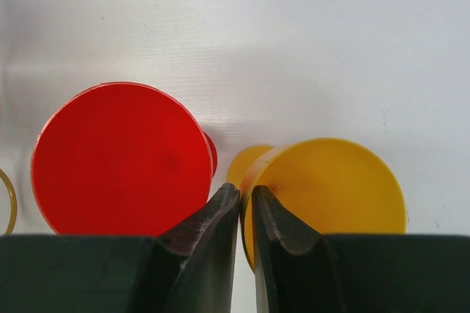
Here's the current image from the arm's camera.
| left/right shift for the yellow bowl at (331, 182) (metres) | right: 0.05 |
